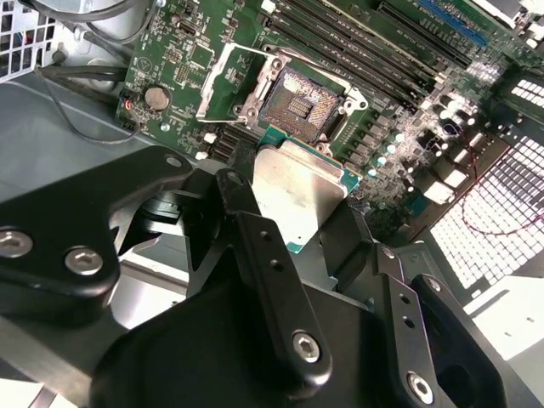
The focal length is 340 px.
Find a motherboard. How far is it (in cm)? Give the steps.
Position in the image: (384, 87)
Endpoints: (118, 119), (486, 119)
Span in pixels = 486 - 118 = 368 px
Real span ≈ 32.9 cm
Distance from the camera = focal length · real span / span in pixels = 340 · 32.9 / 368 = 30.4 cm
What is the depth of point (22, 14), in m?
0.23
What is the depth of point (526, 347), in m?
0.53
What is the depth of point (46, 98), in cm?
28.2
